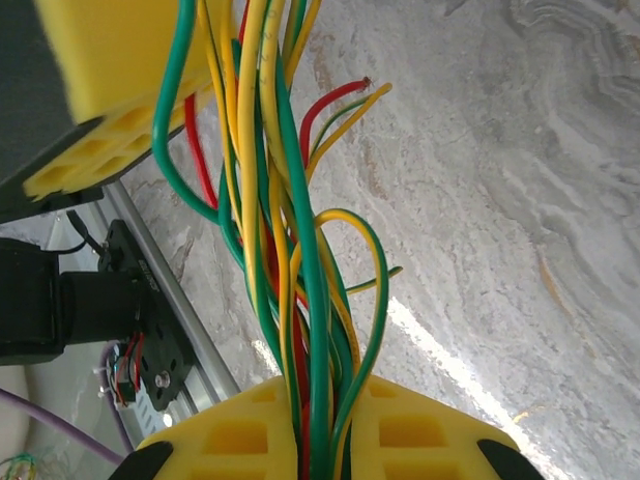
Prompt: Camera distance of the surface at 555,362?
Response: 14.8 cm from the camera.

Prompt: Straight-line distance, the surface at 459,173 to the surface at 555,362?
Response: approx 8.4 cm

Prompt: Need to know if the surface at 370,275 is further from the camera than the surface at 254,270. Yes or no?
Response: yes

